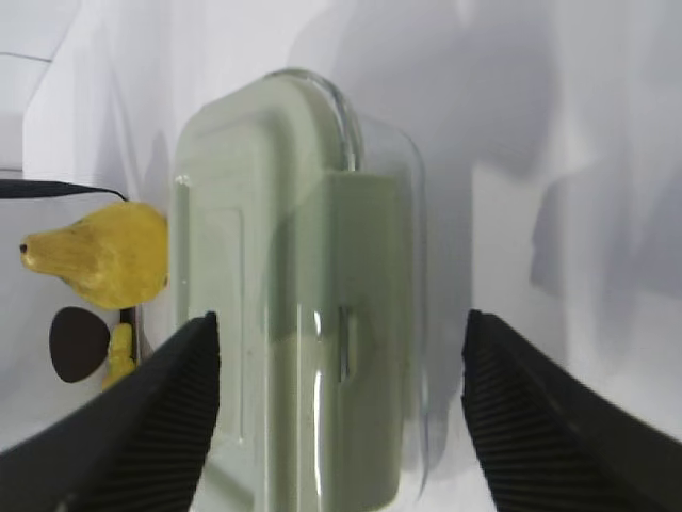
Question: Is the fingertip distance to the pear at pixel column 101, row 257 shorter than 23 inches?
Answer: yep

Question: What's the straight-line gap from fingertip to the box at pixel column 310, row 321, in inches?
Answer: around 0.5 inches

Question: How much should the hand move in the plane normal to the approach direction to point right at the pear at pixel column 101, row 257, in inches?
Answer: left 5.5 inches and down 2.7 inches

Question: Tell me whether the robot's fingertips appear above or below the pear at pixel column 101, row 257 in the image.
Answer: below

